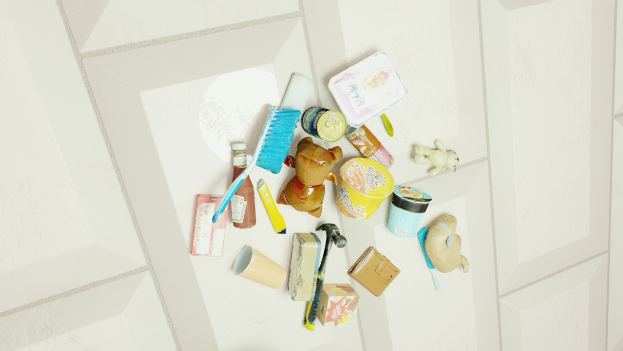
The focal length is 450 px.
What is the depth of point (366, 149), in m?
1.138
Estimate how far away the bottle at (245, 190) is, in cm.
107.9
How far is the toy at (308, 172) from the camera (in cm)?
110.0
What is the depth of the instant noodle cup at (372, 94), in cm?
111.1
